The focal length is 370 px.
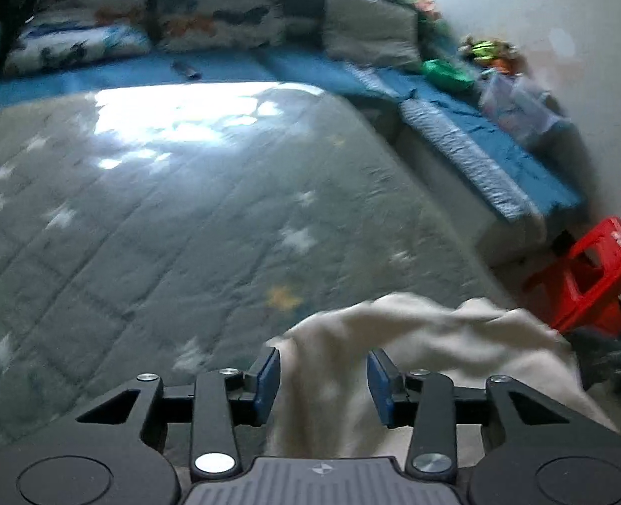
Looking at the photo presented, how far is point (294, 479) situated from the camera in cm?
5.7

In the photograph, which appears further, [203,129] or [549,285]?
[549,285]

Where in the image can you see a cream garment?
(447, 330)

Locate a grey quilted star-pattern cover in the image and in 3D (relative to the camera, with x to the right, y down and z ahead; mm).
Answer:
(122,215), at (-144, -29, 257)

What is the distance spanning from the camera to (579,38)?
1.25m

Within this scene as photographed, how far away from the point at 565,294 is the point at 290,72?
138.7 centimetres

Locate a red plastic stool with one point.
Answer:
(602, 275)

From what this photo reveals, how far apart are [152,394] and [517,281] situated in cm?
161.9

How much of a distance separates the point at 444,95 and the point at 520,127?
41.4 centimetres

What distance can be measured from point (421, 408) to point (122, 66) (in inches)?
56.41

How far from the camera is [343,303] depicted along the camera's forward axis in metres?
0.26

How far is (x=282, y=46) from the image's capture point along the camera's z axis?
1.59 metres

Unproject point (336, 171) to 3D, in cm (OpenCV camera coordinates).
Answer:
(2.7, -8.3, 37.2)

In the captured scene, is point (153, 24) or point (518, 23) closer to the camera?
point (153, 24)

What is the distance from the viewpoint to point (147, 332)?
202 millimetres

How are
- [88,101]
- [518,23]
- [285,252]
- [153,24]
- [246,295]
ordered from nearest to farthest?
[246,295], [285,252], [88,101], [153,24], [518,23]

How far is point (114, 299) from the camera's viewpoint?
21.1 cm

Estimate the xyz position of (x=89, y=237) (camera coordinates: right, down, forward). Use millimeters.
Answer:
(-161, -12, 234)

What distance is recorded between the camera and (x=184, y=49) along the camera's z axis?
132.2 cm

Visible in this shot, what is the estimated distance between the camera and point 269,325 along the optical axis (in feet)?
0.76
